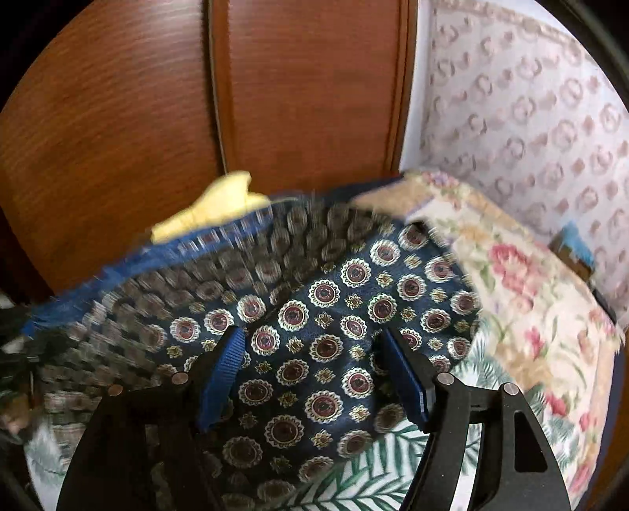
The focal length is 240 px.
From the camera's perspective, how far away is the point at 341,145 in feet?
3.13

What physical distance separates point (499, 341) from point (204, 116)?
968mm

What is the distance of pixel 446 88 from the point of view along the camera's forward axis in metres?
1.13

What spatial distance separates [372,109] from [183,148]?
2.703ft

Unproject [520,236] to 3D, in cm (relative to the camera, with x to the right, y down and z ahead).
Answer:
(82.4, -13.3, 71.2)

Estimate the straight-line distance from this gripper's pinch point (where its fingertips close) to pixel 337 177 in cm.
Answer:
103.5

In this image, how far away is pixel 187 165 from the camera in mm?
625

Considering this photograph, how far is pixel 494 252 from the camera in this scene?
2.122 feet

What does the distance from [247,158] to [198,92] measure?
0.28 meters

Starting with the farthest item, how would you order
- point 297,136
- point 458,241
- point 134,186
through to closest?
1. point 297,136
2. point 458,241
3. point 134,186

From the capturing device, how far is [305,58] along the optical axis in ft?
1.97

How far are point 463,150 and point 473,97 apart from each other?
41.0cm

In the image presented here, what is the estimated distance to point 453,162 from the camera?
1416mm

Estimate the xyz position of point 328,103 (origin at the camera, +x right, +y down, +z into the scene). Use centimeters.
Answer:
(5.8, -63.2, 78.2)

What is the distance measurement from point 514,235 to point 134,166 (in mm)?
1321

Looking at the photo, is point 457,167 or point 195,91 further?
point 457,167

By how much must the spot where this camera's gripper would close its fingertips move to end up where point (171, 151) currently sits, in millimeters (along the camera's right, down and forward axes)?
(-416, -381, 437)

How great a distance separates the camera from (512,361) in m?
0.39

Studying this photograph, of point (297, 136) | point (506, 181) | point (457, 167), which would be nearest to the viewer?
point (297, 136)

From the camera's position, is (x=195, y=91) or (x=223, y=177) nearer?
(x=195, y=91)

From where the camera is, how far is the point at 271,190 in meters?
0.87

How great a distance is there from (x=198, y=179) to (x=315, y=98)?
503 mm

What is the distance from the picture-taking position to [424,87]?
1.26 m

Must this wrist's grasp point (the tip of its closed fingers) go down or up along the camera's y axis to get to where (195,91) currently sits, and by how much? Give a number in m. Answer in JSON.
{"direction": "up", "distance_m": 0.531}

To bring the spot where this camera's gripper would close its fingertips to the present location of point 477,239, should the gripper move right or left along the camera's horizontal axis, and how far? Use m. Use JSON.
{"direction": "right", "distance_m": 0.548}

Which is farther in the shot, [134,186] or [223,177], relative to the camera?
[223,177]

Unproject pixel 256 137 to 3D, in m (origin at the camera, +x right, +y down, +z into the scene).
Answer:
(-0.187, -0.428, 0.700)
